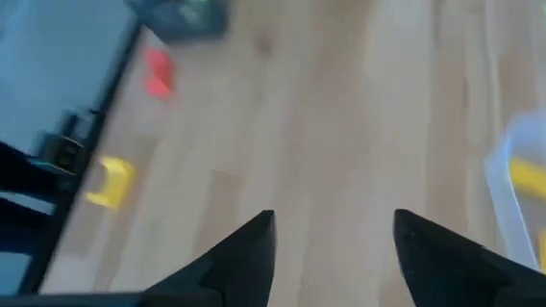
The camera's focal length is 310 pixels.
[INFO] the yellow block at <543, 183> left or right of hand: right
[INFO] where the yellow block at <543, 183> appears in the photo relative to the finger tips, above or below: above
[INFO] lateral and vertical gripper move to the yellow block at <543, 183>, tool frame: 27.6 cm right, then 8.7 cm down
